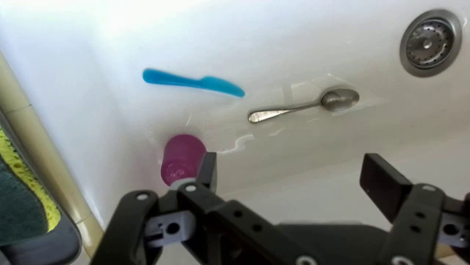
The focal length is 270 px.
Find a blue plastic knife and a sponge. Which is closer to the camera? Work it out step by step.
Blue plastic knife: pixel (192, 81), depth ~ 46.3 cm
Sponge: pixel (25, 199), depth ~ 24.8 cm
Compare the depths: 24.8 < 46.3
Closer to the camera: sponge
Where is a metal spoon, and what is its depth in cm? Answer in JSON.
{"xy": [339, 99], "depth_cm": 49.1}
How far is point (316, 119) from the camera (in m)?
0.502
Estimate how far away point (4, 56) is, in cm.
29.0
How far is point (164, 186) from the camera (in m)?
0.509
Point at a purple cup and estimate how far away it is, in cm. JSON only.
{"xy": [184, 156], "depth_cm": 43.2}
